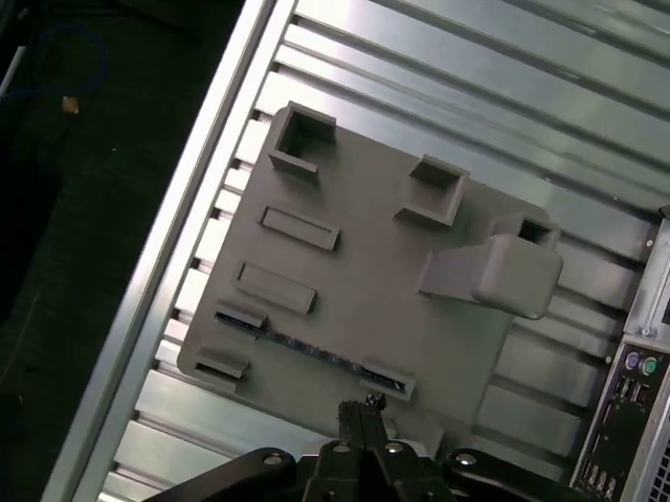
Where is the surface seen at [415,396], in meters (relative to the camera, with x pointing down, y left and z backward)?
(0.102, -0.059, -0.300)

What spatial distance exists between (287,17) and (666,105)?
0.300m

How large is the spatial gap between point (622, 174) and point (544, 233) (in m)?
0.104

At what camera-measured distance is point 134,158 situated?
43.98 inches

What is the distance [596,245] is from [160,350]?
0.337 meters

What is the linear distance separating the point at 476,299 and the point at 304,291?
0.141 m

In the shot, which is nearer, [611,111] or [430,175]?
[430,175]

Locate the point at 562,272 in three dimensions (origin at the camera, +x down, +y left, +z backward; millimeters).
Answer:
(12, -174, -313)

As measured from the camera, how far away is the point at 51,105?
1121mm

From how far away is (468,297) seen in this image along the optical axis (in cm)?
18.2

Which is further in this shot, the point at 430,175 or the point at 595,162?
the point at 595,162

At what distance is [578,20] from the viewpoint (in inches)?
12.56

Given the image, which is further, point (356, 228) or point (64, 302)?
point (64, 302)

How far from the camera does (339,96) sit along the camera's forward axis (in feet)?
1.031

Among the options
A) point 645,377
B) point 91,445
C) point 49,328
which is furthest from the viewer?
point 49,328

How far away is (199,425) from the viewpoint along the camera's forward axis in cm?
30.1

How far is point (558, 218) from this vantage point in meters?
0.313

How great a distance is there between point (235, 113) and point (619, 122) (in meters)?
0.295

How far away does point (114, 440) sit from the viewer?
299 mm

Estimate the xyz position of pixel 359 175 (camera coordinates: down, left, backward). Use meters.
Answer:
(-0.060, -0.019, -0.303)

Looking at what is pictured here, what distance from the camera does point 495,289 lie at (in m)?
0.164

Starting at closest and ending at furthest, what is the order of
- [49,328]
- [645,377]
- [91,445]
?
[645,377], [91,445], [49,328]

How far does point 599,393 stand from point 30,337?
1277mm
